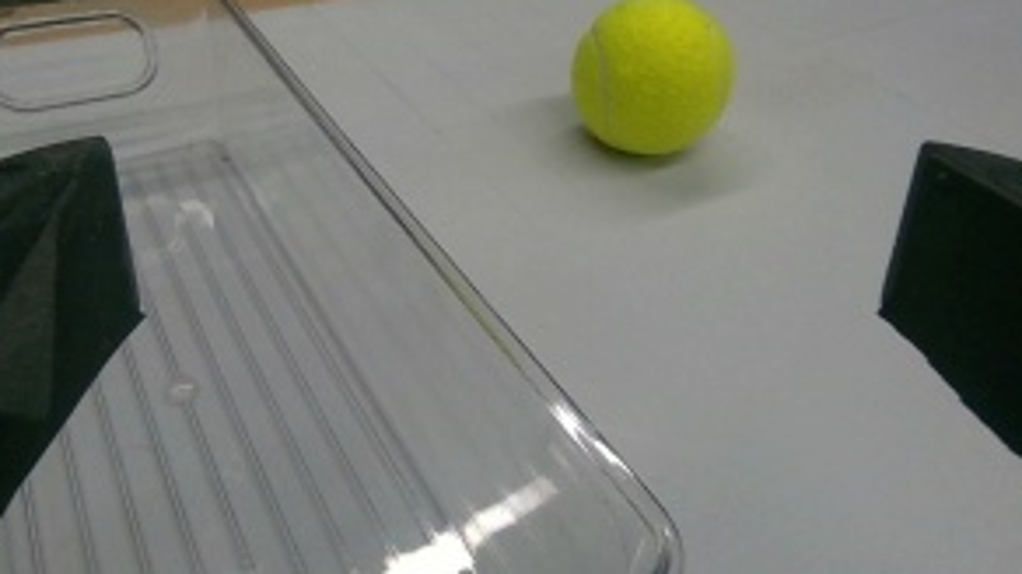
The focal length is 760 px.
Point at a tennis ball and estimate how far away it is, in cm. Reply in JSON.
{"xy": [656, 57], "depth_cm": 29.4}
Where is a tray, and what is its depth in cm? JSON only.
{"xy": [327, 467], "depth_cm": 19.8}
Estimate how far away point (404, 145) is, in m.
0.326
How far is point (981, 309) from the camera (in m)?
0.076
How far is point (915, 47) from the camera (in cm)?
45.3
